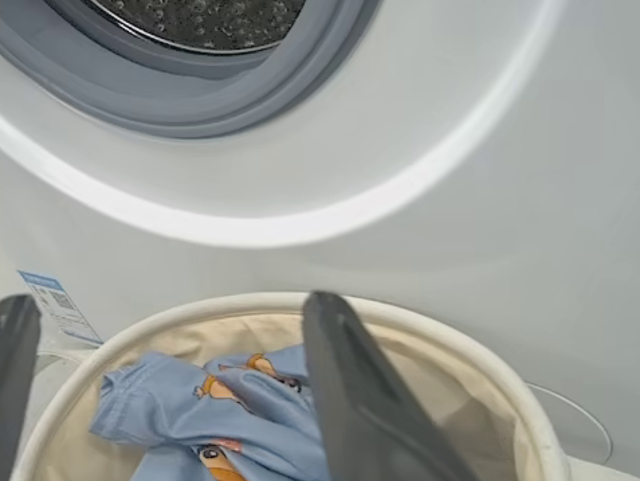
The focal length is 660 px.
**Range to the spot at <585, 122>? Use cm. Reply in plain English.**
Relative to the camera, the spot at <585, 122> sits at a depth of 32cm.

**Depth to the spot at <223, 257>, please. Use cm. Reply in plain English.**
The distance between the lens and the spot at <223, 257> is 50cm.

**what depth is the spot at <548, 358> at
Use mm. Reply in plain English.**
The spot at <548, 358> has a depth from the camera of 440mm.

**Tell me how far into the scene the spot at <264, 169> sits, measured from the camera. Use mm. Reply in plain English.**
Measured from the camera, the spot at <264, 169> is 452mm away.

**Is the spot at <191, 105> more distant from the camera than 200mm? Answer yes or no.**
yes

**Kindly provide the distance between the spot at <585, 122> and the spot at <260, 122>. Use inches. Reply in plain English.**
From the spot at <585, 122> to the spot at <260, 122> it is 7in.

